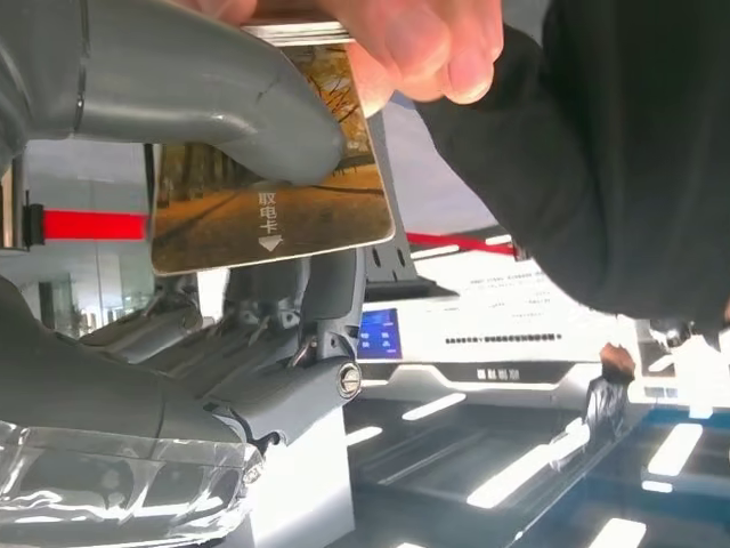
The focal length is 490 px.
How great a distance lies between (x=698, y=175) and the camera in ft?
1.487

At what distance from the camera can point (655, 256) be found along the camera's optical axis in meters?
0.494

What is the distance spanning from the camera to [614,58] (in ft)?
1.524

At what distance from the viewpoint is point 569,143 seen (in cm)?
48.4

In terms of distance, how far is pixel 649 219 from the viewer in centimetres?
47.8

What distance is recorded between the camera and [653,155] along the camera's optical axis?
0.463m

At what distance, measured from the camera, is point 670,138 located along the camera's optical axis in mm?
454

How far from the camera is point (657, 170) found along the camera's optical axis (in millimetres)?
464

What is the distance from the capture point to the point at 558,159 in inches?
19.05

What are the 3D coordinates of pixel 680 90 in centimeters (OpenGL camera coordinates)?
(26.8, 15.7, -44.5)

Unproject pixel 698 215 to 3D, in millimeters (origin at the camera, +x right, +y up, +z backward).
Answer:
(297, 52, -466)
